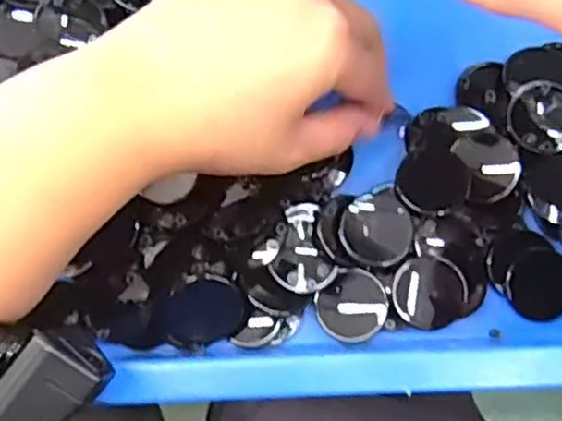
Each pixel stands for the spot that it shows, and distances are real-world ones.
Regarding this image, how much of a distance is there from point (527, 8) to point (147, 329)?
23.8 cm

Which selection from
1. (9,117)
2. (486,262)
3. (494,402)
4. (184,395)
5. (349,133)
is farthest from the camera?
(494,402)

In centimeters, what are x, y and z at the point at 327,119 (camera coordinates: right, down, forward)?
(2.1, -4.2, 32.0)

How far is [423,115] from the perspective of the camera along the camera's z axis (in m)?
0.38

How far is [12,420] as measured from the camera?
262 millimetres

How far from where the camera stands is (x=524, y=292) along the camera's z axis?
0.36 metres

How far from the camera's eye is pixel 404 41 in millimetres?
395

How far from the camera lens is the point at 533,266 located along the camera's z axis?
360 mm

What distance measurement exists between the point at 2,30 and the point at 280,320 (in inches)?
8.51

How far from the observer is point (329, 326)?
14.14 inches

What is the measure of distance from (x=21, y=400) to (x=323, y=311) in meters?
0.15

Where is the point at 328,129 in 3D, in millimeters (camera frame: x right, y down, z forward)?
(22, -37, 321)

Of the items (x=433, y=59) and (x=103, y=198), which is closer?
(x=103, y=198)

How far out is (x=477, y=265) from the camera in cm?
36.1

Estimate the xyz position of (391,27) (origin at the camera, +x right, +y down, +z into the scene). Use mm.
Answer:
(63, -105, 399)

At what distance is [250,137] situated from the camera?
284mm

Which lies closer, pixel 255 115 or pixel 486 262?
pixel 255 115

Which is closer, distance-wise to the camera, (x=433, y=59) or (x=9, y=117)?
(x=9, y=117)

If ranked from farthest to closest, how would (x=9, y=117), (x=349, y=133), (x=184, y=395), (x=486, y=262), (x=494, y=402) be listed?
1. (x=494, y=402)
2. (x=486, y=262)
3. (x=349, y=133)
4. (x=184, y=395)
5. (x=9, y=117)

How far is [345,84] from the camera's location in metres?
0.30

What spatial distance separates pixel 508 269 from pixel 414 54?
12.9 centimetres

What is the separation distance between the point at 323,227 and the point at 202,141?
0.358 feet

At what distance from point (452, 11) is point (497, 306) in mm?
168
